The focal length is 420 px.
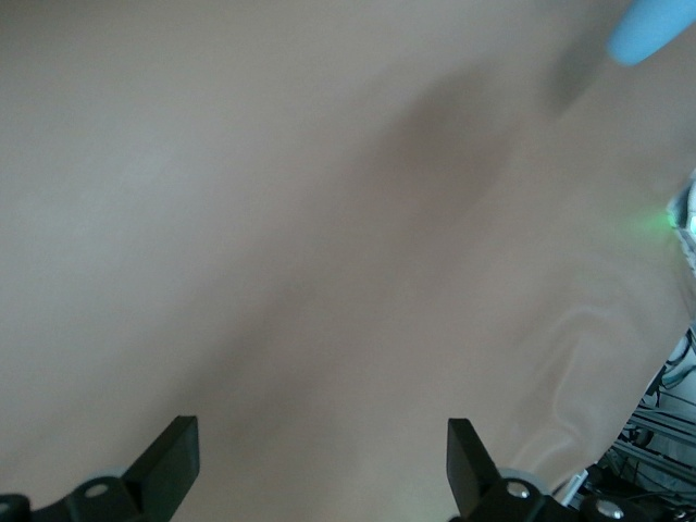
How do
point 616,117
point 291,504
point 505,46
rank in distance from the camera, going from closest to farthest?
point 291,504 < point 505,46 < point 616,117

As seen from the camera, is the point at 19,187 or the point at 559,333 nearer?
the point at 19,187

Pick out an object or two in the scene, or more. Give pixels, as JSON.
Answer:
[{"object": "cup", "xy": [649, 27]}]

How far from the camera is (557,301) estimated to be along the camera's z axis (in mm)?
759

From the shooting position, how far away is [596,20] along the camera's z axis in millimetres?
775

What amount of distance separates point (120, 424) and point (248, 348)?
6.48 inches

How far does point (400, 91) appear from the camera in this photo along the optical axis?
61.2cm

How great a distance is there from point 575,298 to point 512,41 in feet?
1.53

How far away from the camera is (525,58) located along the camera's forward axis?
27.87 inches

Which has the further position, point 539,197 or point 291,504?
point 539,197

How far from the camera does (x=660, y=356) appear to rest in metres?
0.90

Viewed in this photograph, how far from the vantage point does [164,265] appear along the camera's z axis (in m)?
0.49

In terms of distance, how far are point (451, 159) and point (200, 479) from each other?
565mm

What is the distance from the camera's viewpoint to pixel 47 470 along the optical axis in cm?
45.2

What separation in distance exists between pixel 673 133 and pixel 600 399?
0.58m

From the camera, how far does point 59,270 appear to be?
450 mm

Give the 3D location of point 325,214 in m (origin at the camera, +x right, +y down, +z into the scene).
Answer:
(-0.035, -0.069, 0.572)

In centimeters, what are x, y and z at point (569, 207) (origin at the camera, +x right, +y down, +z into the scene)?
(39.7, -10.7, 76.4)
